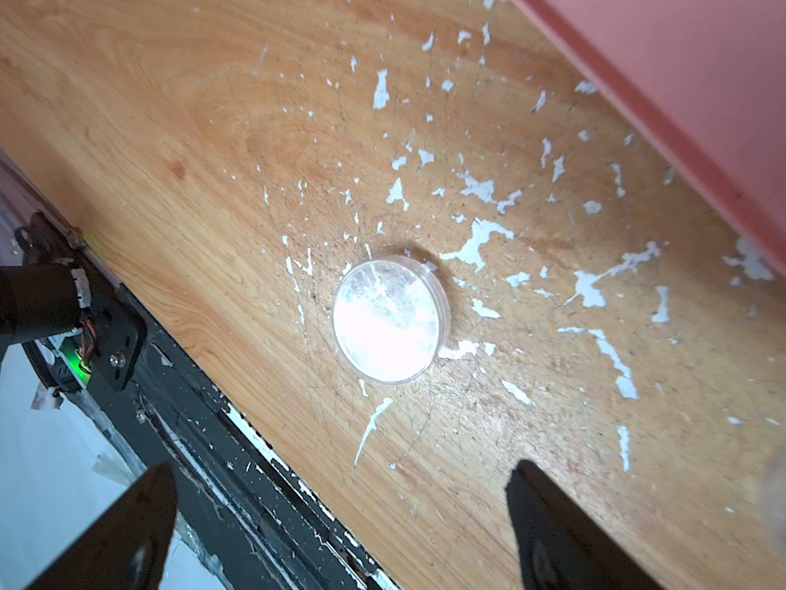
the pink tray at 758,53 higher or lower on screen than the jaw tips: higher
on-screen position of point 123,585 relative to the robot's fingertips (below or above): below
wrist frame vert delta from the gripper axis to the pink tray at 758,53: 84 mm up
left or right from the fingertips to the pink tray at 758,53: right
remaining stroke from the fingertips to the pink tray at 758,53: 103 mm
